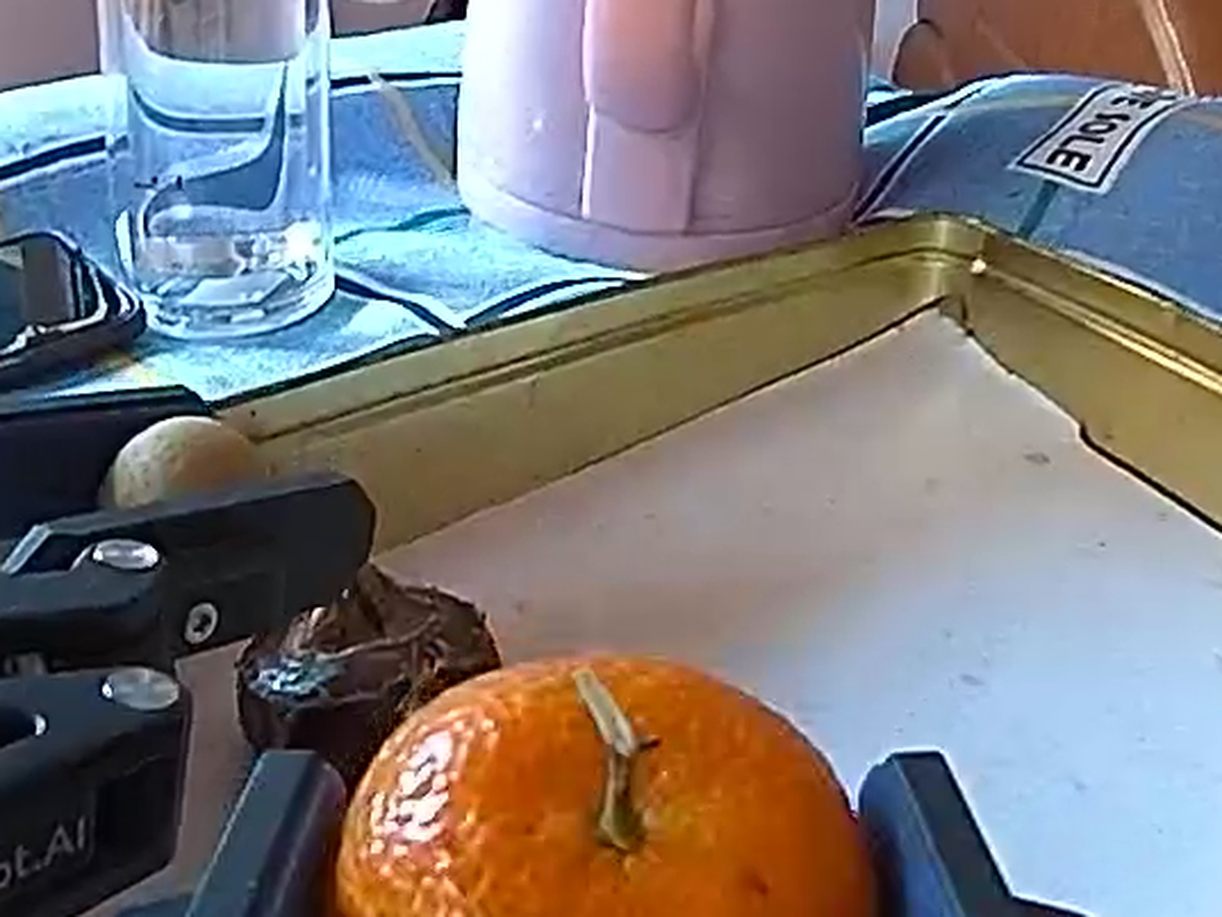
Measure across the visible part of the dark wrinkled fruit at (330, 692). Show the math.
Actual span ≈ 4.0 cm
Endpoints: (258, 752), (450, 595)
Span in the image = √((450 - 258)² + (752 - 595)²) = 248 px
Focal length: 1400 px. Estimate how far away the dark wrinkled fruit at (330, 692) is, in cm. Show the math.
Depth = focal length · actual span / span in the image = 1400 · 4.0 / 248 = 22.6 cm
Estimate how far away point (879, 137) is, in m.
0.51
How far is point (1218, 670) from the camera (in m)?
0.26
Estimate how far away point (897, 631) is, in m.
0.26
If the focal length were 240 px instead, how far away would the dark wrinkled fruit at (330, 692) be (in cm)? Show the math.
Depth = focal length · actual span / span in the image = 240 · 4.0 / 248 = 3.9 cm
